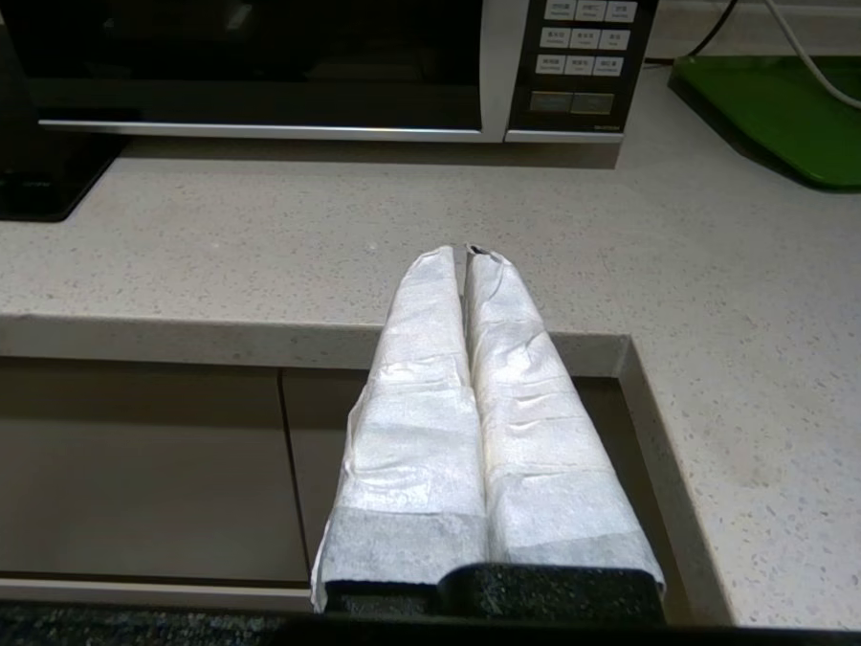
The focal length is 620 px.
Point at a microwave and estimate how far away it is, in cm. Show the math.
Pixel: (386, 49)
Endpoints: (15, 49), (645, 49)
Apparent size = 645 - 15 = 630 px
Actual size ≈ 47.8 cm
Depth = focal length * actual size / apparent size = 620 * 47.8 / 630 = 47.0 cm
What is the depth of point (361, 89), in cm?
47.8
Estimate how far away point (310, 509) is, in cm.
55.2
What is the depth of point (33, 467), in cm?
53.0
